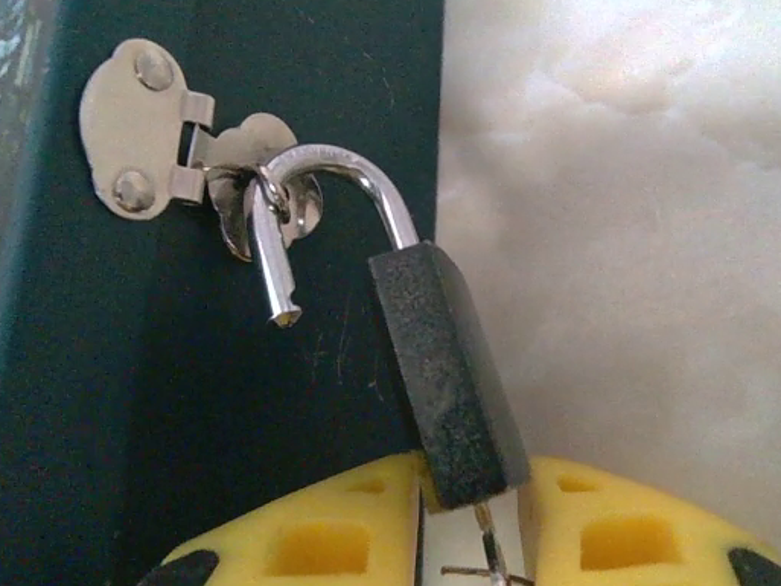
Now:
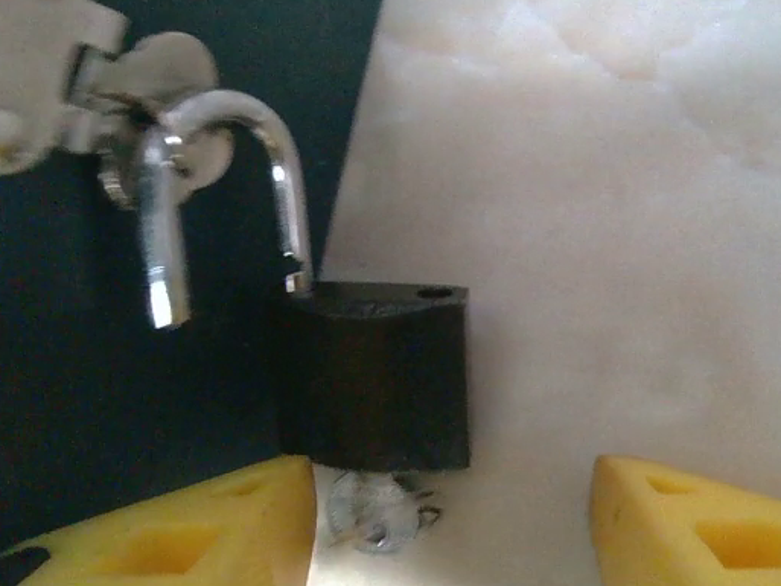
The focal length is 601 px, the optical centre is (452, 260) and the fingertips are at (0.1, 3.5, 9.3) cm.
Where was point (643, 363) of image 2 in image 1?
[707, 381]
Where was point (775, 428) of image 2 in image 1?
out of view
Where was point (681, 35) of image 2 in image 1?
[683, 63]
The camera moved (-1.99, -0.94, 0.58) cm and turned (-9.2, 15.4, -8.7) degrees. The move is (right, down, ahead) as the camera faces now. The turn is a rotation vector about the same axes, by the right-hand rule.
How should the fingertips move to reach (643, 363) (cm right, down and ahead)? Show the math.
Same point in image 1: (707, 381)
Lens distortion: small
With the camera's turn undone = (707, 381) rotated by (9.2, -15.4, 8.7) degrees = (517, 300)
Parallax in x = 517 - 643 = -126 px
Pixels from centre = 517 - 452 = 65 px
Depth = (focal length · move right - pixels from centre · move ahead) / parallax = (601 · (-1.99) - 65 · 0.58) / (-126) = (-1195.99 - 37.7) / (-126) = -1233.69 / (-126) = 9.8 cm
Right of the camera = (x - centre x) · depth / focal length = (643 - 452) · 9.8 / 601 = 3.1 cm
Down from the camera = (y - centre y) · depth / focal length = (363 - 260) · 9.8 / 601 = 1.7 cm
Offset = (right, down, depth) - fingertips = (3.1, 1.7, 9.8) - (0.1, 3.5, 9.3) = (3.0, -1.8, 0.5) cm
Between the fingers? maybe
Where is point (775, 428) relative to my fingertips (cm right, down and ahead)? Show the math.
Same point in image 1: out of view, so can't triangulate
Depth by eye ≈ 8.8 cm
Right of the camera = (x - centre x) · depth / focal length = (775 - 452) · 8.8 / 601 = 4.7 cm
Down from the camera = (y - centre y) · depth / focal length = (428 - 260) · 8.8 / 601 = 2.5 cm
Offset = (right, down, depth) - fingertips = (4.7, 2.5, 8.8) - (0.1, 3.5, 9.3) = (4.6, -1.0, -0.5) cm
Between the fingers? maybe
